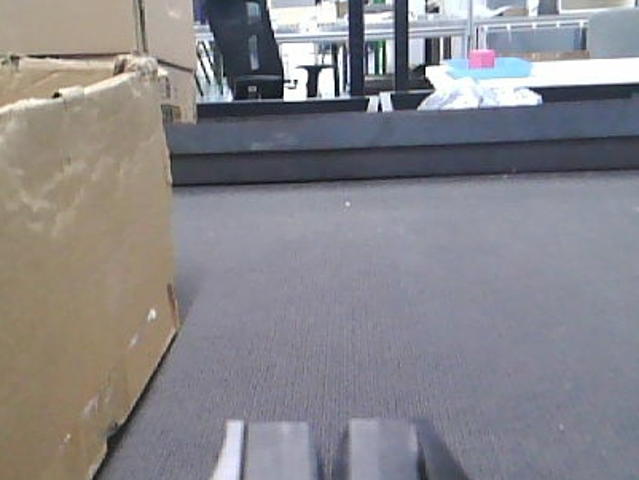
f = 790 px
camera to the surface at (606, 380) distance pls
462 millimetres.
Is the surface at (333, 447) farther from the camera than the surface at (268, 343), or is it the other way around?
The surface at (268, 343).
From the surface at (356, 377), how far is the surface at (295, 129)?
545 millimetres.
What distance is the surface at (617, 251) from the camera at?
681 millimetres.
